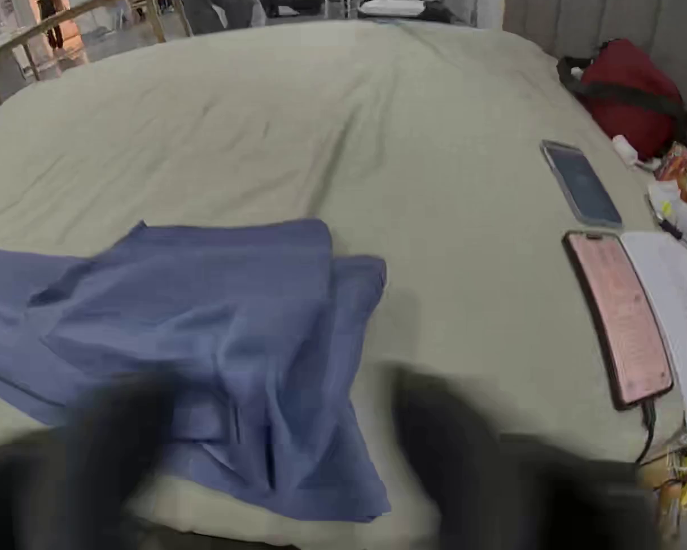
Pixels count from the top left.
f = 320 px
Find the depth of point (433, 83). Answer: 0.456 m
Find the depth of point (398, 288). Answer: 0.231 m
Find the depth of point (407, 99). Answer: 0.415 m
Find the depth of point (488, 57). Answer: 0.576 m
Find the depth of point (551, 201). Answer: 0.292 m
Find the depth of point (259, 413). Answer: 0.161 m
